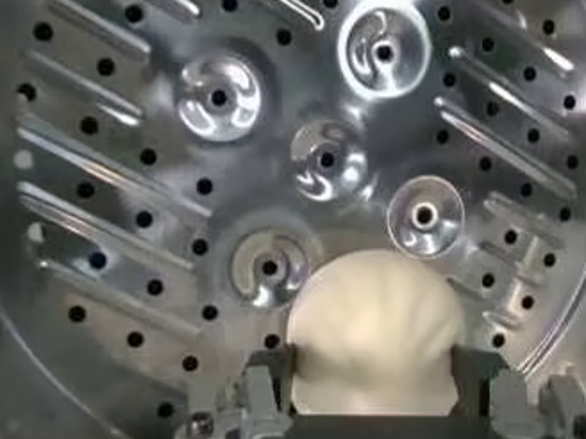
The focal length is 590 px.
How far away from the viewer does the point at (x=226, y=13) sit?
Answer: 23.7 cm
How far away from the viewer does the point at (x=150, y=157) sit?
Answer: 24.4 cm
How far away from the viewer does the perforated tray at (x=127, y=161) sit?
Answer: 23.8 cm
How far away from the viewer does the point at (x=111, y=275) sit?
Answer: 24.1 cm
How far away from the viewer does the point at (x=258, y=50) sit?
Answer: 24.0 cm
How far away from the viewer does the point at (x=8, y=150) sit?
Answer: 22.8 cm
